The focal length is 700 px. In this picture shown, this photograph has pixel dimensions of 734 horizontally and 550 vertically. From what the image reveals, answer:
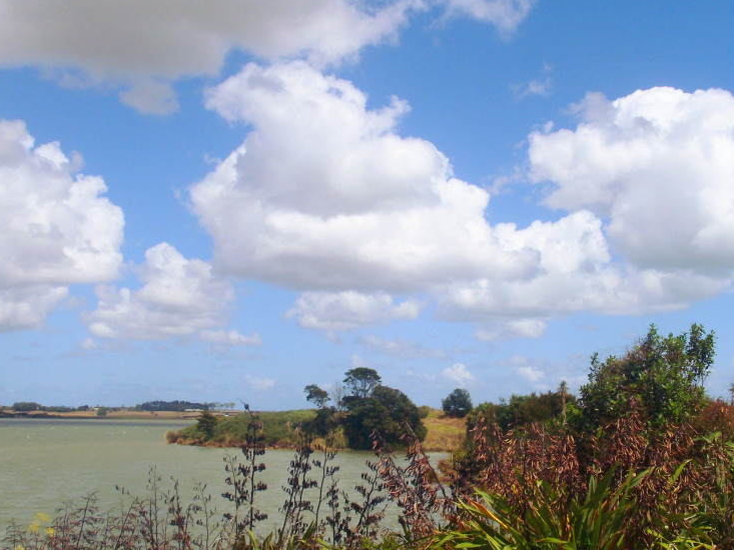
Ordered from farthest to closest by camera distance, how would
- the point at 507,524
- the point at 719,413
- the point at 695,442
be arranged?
the point at 719,413
the point at 695,442
the point at 507,524

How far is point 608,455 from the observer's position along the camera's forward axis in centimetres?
569

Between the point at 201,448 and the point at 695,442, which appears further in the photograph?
the point at 201,448

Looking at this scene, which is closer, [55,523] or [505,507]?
[505,507]

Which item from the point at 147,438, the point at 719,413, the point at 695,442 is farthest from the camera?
the point at 147,438

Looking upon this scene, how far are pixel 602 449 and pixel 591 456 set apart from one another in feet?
0.76

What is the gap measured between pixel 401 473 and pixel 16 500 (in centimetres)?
1520

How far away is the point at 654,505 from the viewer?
5209 millimetres

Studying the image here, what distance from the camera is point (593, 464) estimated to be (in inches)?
228

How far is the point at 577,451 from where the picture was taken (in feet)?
20.8

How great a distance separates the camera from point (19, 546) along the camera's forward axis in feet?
27.4

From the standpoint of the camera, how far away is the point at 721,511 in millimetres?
6360

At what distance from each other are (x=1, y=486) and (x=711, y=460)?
2161 centimetres

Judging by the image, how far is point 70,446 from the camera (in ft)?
158

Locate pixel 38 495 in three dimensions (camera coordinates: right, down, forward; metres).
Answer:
(-8.95, 6.06, 19.27)

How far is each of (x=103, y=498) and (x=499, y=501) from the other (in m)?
15.2

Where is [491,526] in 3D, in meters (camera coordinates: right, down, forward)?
(1.12, 2.27, 6.10)

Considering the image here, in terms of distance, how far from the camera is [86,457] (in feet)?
121

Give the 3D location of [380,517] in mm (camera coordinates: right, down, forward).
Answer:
(135, 2490, 7002)

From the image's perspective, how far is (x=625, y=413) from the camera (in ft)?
20.9

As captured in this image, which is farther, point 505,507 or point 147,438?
point 147,438

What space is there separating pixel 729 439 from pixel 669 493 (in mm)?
4228

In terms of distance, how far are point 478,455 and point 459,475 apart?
61cm
